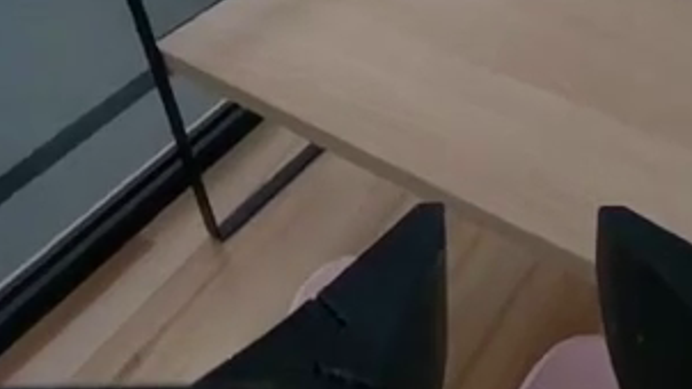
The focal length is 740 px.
Distance of the point at [409, 99] from the lens? Tell me briefly.
That's 0.334 meters.
How much distance separates the camera from the point at [347, 136]? Tell me briefly.
0.322 meters.
When you look at this photo, can you tell me which of the two, the point at [99, 72] or the shelf seen at [635, 90], is positioned farther away from the camera that took it? Tell me briefly.
My answer is the point at [99, 72].
